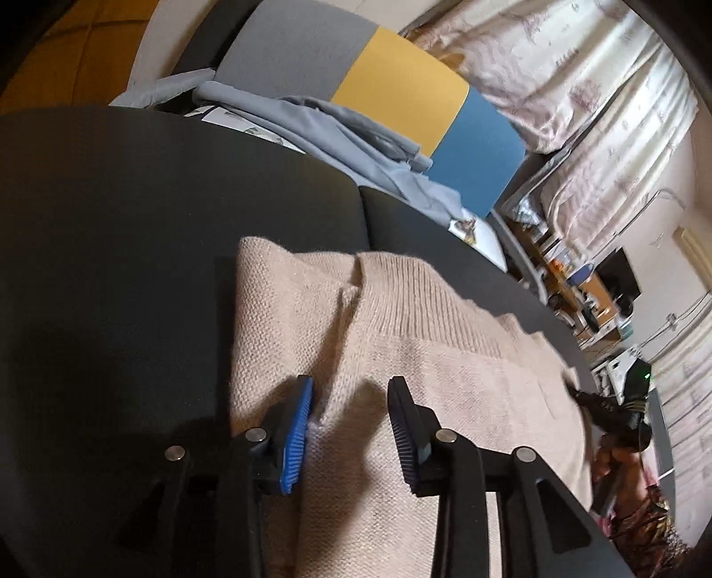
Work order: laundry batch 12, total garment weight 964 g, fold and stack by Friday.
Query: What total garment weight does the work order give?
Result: 964 g
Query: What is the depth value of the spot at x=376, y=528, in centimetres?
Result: It's roughly 8.7cm from the lens.
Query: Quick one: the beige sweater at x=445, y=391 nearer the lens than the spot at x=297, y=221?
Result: yes
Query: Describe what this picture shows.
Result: A beige knitted garment lies on a black surface in front of gripper jaws, with a grey, yellow and blue backrest and patterned curtains behind it.
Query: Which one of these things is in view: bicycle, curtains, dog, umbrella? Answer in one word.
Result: Curtains
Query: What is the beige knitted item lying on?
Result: a black surface
